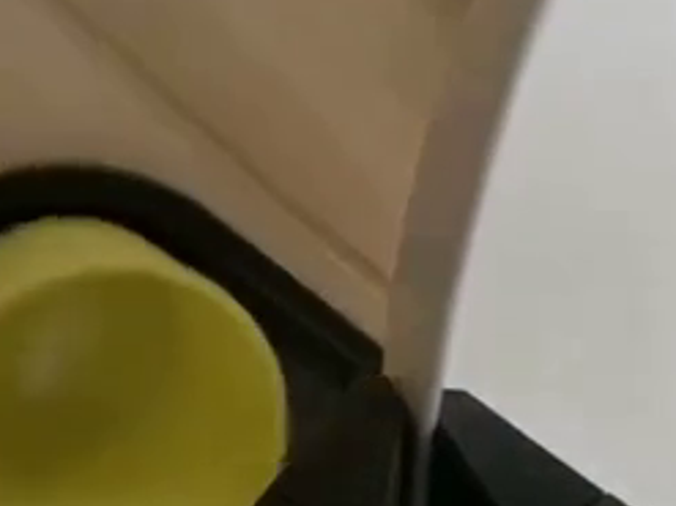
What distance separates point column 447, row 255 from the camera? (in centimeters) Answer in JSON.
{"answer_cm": 9}
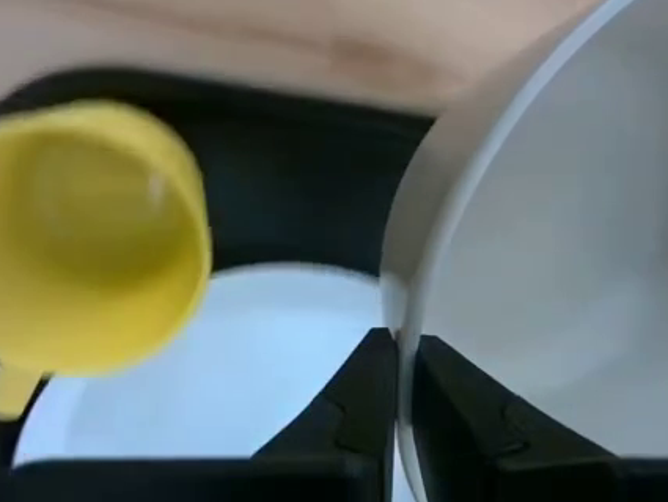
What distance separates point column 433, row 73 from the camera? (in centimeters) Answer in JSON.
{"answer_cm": 29}
